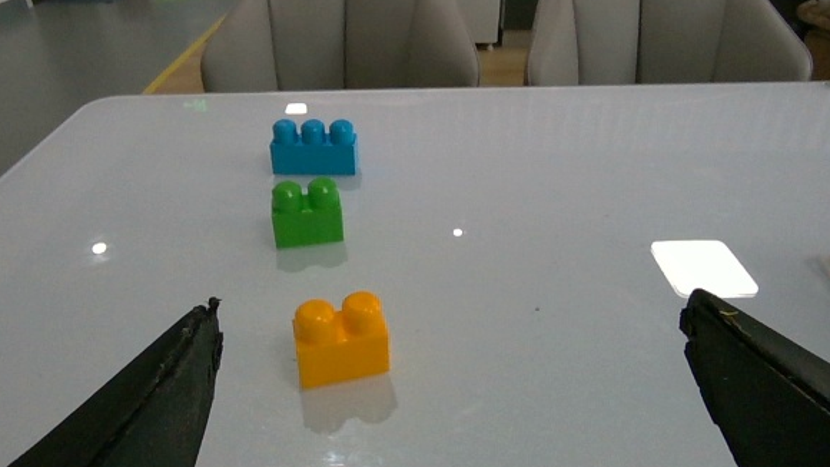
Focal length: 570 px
| the orange-yellow two-stud plastic block at (342,345) left/right of gripper | left |
| tool tip to the orange-yellow two-stud plastic block at (342,345) along axis | 0.198 m |
